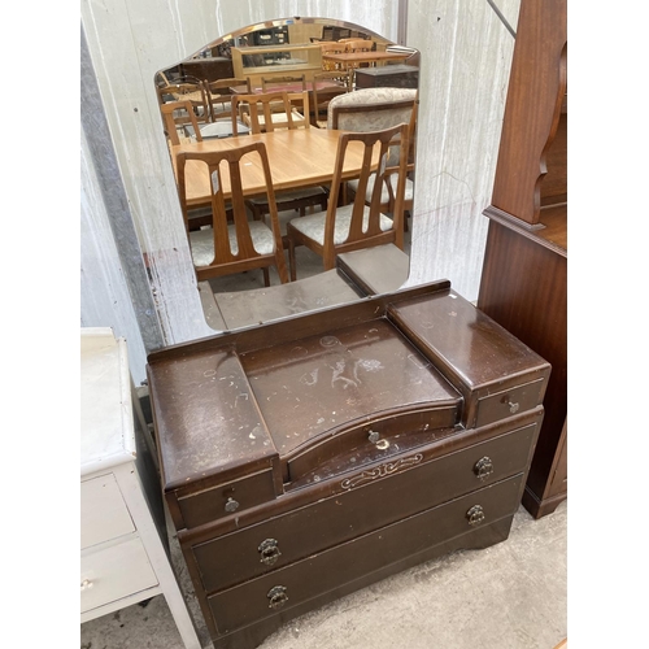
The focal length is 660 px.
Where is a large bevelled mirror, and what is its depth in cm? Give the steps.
Location: (290, 153)
Endpoints: (253, 322), (310, 18)
Apparent size = √((310 − 253)² + (322 − 18)²) = 309 px
Actual size ≈ 82.0 cm
Depth = focal length × actual size / apparent size = 660 × 82.0 / 309 = 175.1 cm
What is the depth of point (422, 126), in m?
2.00
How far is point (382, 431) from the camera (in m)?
1.74
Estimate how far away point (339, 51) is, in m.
1.74
